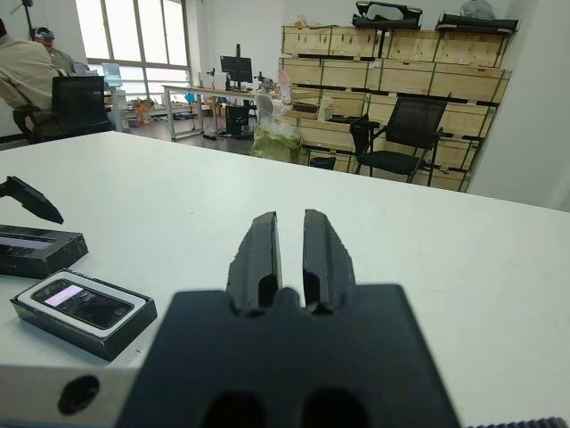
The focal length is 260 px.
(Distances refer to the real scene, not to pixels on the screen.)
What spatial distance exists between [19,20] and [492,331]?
496.2 cm

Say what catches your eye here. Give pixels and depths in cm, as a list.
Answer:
- box (108, 332): 19.2 cm
- seated person (28, 77): 176.3 cm

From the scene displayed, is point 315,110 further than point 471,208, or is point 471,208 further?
point 315,110

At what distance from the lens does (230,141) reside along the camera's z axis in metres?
4.014

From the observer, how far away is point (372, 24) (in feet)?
7.957

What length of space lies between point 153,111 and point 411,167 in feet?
14.118

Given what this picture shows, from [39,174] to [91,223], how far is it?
0.956ft

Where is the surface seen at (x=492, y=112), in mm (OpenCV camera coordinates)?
(1612, -942, 2123)

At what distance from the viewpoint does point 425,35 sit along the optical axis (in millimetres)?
2385

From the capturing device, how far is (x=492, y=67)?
2250 millimetres

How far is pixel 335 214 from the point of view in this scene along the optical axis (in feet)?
1.473

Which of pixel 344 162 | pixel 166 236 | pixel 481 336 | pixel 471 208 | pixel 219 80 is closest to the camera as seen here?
pixel 481 336

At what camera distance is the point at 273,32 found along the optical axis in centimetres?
391.4

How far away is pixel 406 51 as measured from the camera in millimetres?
2472

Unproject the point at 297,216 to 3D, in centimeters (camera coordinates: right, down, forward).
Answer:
(0.4, -2.1, 43.1)

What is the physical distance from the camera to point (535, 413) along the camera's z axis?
177mm

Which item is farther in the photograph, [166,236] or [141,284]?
[166,236]

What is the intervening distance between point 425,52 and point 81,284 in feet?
10.130
